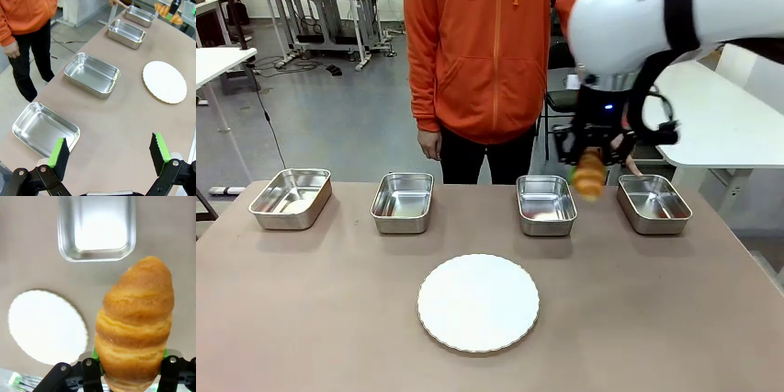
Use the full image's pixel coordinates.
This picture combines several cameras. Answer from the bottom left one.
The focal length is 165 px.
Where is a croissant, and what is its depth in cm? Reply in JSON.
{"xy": [134, 320], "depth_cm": 10.3}
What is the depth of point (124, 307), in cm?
10.4
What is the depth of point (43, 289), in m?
0.351
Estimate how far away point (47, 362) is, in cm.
41.7
